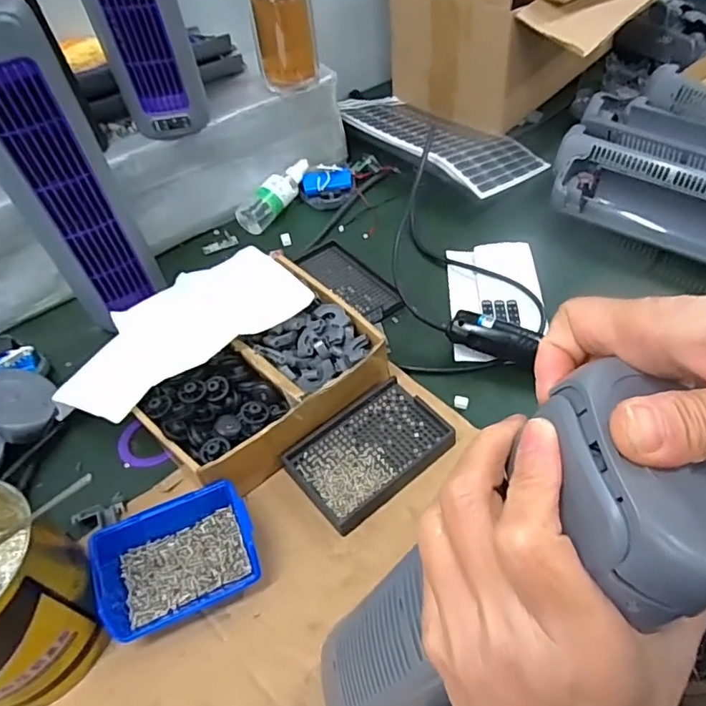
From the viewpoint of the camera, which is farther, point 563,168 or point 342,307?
point 563,168

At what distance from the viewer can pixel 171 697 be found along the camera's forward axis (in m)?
0.395

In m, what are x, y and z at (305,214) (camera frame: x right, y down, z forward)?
(-0.056, -0.182, 0.752)

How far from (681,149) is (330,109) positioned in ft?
1.545

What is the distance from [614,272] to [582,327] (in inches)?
21.61

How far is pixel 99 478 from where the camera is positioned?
1.704 feet

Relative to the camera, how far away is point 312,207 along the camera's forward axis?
0.758 metres

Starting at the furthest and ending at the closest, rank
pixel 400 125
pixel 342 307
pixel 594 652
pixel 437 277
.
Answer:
pixel 400 125 > pixel 437 277 > pixel 342 307 > pixel 594 652

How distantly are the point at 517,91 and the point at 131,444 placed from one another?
0.699 m

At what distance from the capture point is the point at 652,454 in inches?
5.78

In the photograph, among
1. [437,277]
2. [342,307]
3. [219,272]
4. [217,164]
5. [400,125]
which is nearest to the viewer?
[342,307]

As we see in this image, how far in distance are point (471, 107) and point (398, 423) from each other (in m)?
0.562

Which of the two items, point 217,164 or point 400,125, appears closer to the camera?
point 217,164

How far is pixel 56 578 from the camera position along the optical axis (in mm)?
383

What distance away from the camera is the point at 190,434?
1.507 feet

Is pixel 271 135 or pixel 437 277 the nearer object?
pixel 437 277

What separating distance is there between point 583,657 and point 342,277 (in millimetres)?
543

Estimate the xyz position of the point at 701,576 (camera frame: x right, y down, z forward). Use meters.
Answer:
(0.096, 0.062, 0.134)

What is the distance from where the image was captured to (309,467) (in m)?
0.484

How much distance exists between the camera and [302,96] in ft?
2.418

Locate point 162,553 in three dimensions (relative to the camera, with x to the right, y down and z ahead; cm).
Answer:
(-14.6, 16.1, 45.1)

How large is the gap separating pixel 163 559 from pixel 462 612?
1.124ft

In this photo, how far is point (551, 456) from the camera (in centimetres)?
16.0
